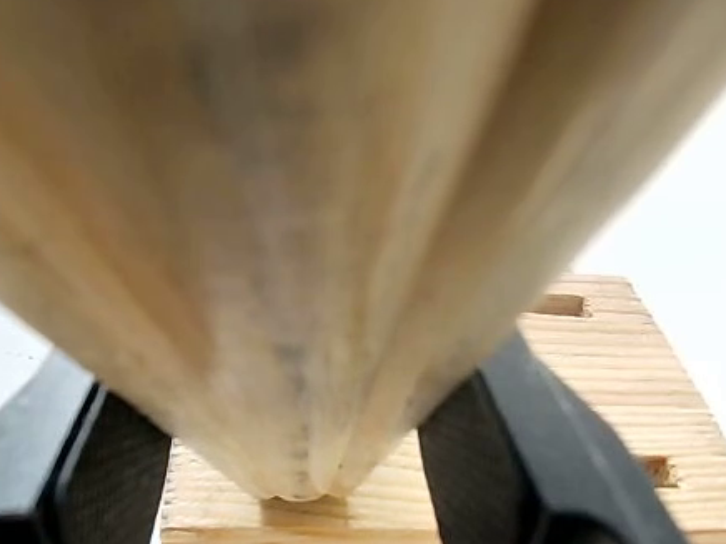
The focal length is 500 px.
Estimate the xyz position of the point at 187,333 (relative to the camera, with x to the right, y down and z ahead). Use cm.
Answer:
(-2.0, 0.7, 5.6)

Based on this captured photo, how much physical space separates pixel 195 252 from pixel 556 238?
1.41 inches

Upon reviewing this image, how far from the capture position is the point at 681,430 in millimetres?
190

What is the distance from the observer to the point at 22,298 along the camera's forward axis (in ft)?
0.161

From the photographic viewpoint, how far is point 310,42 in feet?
0.112

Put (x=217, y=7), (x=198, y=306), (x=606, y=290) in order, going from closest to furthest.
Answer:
(x=217, y=7) → (x=198, y=306) → (x=606, y=290)

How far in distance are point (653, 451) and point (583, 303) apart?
0.065m

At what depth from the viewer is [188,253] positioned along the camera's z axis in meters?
0.047

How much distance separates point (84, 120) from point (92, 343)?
3.0 centimetres

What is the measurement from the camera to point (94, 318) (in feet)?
0.175

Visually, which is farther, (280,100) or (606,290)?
(606,290)

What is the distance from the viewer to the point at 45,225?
0.043 metres

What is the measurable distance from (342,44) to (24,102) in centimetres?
2.4

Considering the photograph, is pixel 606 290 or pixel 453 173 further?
pixel 606 290

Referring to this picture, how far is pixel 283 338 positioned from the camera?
0.189ft

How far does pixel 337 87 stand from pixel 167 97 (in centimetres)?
1.2

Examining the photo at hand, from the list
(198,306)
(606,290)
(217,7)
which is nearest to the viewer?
(217,7)

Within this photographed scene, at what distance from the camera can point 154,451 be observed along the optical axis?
0.076 meters

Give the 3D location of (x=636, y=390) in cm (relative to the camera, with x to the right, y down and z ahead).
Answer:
(10.0, 4.3, 19.9)

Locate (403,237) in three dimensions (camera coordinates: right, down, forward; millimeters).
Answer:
(4, -3, 49)

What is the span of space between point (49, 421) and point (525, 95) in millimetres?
63

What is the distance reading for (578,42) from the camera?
3.8 cm

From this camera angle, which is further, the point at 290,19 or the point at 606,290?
the point at 606,290
